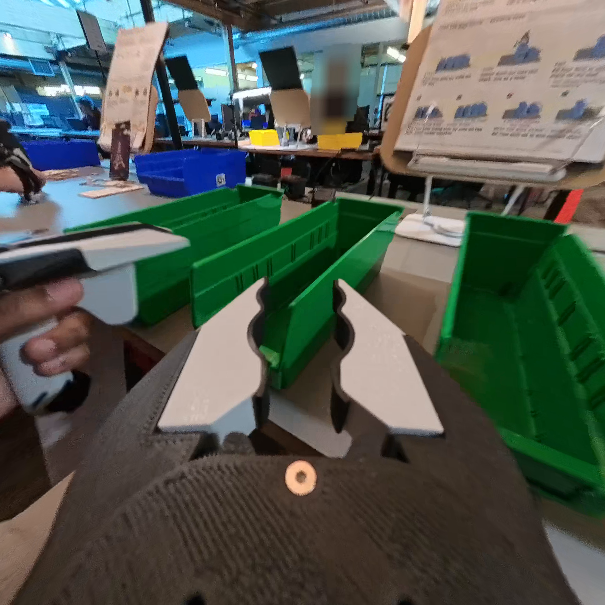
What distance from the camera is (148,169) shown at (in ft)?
2.650

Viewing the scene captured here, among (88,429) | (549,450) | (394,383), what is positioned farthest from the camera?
(88,429)

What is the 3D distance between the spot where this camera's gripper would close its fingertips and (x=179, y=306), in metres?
0.239

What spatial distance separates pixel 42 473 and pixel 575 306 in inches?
52.69

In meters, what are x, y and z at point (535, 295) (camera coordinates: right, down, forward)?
(0.266, -0.008, 0.289)

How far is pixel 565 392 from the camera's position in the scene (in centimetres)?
18.4

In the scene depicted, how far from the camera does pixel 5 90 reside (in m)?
4.270

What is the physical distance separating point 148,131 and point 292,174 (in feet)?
1.918

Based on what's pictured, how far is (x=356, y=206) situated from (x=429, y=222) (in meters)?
0.289

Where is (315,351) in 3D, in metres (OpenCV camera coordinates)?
(0.013, 0.050, 0.259)

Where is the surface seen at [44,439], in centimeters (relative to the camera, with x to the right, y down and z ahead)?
(-54.4, 29.0, 53.6)

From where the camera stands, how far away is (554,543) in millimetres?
149

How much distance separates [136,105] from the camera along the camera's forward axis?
943 millimetres

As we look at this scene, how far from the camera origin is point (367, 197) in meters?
0.795

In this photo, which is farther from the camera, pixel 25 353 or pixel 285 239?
pixel 285 239

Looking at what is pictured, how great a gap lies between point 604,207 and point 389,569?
516.7 centimetres

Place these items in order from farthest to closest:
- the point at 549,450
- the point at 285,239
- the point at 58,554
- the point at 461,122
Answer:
1. the point at 461,122
2. the point at 285,239
3. the point at 549,450
4. the point at 58,554

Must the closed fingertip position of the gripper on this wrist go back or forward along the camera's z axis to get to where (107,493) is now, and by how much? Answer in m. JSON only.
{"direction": "back", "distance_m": 0.102}

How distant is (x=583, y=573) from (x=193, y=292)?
30.1 cm

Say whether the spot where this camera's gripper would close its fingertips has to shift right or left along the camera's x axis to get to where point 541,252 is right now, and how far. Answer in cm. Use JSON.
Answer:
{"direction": "right", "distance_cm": 29.2}

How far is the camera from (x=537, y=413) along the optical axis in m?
0.206

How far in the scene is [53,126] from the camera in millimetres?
4273

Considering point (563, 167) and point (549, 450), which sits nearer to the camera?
point (549, 450)

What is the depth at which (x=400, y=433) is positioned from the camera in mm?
62

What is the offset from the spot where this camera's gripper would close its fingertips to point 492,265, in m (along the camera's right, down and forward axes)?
(0.257, -0.036, 0.192)

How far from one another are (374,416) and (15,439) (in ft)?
4.624

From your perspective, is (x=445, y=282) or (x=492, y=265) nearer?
(x=492, y=265)
